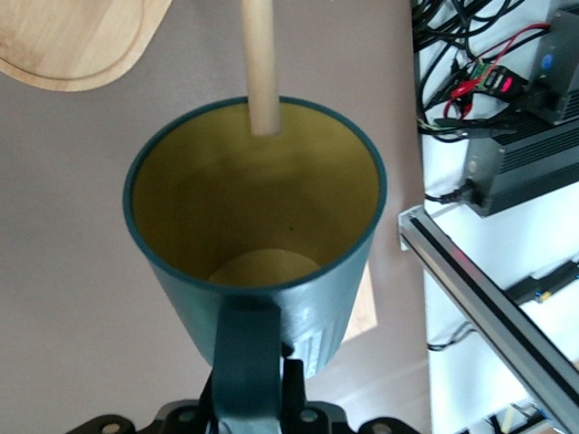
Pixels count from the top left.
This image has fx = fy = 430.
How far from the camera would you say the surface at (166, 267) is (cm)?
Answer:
approx. 11.0 centimetres
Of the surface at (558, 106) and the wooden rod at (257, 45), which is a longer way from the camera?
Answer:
the surface at (558, 106)
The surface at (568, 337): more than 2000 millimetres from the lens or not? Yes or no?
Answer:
no
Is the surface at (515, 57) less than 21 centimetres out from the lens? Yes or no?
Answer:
no
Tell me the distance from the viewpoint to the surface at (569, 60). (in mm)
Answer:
approx. 484 millimetres
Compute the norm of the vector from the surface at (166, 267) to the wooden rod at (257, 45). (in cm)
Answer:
approx. 7.2 centimetres
